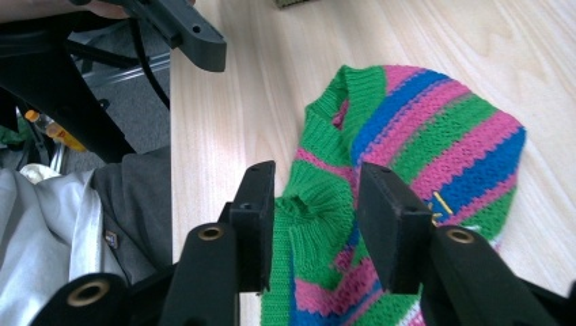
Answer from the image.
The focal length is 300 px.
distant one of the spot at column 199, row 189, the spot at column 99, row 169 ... The spot at column 99, row 169
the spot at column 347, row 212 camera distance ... 16.2 cm
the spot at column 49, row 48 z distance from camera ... 26.8 cm
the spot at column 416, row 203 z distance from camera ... 7.3 cm
